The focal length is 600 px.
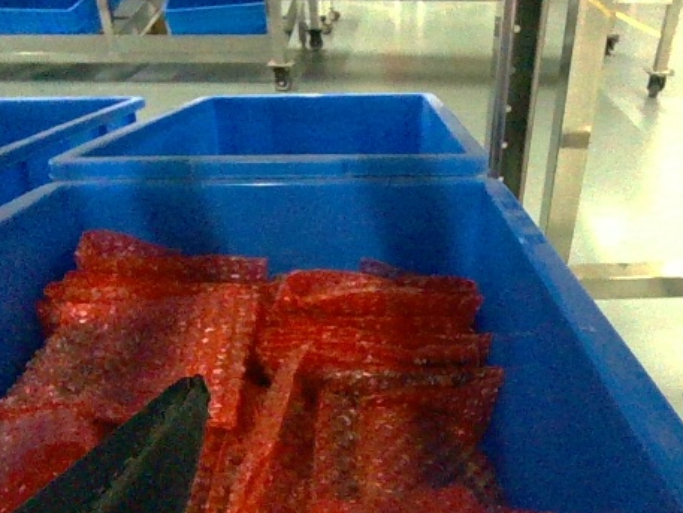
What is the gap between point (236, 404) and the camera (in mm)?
328

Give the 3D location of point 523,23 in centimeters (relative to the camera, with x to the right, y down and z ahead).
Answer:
(20.7, -26.6, 66.7)

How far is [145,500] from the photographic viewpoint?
81mm

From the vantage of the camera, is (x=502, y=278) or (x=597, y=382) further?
(x=502, y=278)

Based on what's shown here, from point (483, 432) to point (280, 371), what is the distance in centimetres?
13.4

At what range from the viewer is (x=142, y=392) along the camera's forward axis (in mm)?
336

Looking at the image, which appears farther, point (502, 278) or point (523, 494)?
point (502, 278)

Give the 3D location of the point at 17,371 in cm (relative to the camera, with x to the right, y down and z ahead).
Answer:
(-20.2, 7.2, 39.2)

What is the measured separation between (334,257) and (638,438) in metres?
0.327

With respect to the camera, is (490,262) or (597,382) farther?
(490,262)

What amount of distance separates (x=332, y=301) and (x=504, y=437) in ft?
0.441

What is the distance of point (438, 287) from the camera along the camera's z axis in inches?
15.84

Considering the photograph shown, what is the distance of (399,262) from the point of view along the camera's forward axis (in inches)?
19.06

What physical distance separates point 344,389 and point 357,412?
0.056ft

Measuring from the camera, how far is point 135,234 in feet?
1.572

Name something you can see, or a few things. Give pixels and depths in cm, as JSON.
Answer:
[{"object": "blue crate", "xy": [582, 380], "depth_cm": 22.6}]

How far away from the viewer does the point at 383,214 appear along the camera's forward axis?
473 millimetres

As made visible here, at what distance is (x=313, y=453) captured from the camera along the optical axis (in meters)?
0.313
